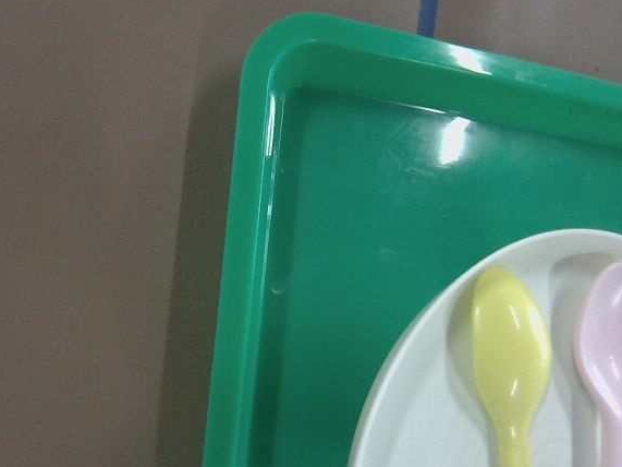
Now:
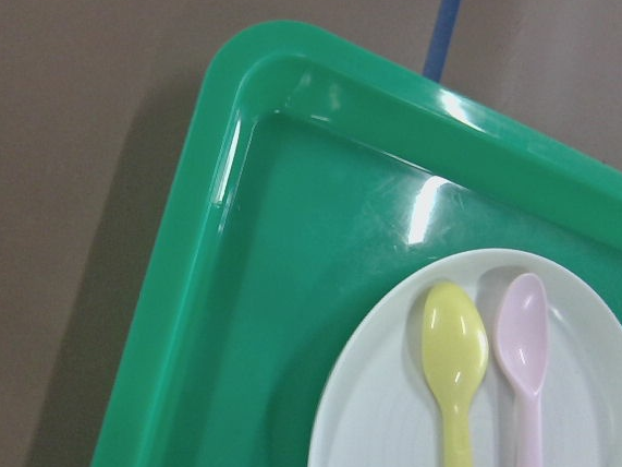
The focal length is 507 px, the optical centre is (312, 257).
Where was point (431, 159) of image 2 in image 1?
[436, 101]
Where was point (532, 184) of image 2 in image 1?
[527, 108]
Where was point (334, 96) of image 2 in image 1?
[346, 65]
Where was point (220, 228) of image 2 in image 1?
[271, 189]
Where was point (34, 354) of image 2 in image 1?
[153, 304]
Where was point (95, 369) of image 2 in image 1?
[197, 309]
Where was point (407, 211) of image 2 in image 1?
[421, 148]
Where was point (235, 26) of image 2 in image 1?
[255, 17]
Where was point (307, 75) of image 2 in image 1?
[321, 54]
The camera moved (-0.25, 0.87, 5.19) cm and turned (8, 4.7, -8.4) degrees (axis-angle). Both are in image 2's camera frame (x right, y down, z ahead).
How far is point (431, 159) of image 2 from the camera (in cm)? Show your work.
In image 1: (436, 101)
Lens distortion: small
Without the rotation = (436, 101) rotated by (-8, -4.7, 8.4) degrees = (405, 193)
Disparity in y = 193 - 159 = 34 px
Pixels from centre = 193 - 257 = -64 px
Depth = (focal length × move down - pixels from centre × move ahead) / disparity = (507 × 0.87 - (-64) × 5.19) / 34 = (441.09 - (-332.16)) / 34 = 773.25 / 34 = 22.7 cm
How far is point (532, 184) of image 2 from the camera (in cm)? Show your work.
In image 1: (527, 108)
Lens distortion: small
Without the rotation = (527, 108) rotated by (-8, -4.7, 8.4) degrees = (488, 213)
Disparity in x = 488 - 532 = -44 px
Pixels from centre = 488 - 312 = 176 px
Depth = (focal length × move right - pixels from centre × move ahead) / disparity = (507 × (-0.25) - 176 × 5.19) / (-44) = (-126.75 - 913.44) / (-44) = -1040.19 / (-44) = 23.6 cm
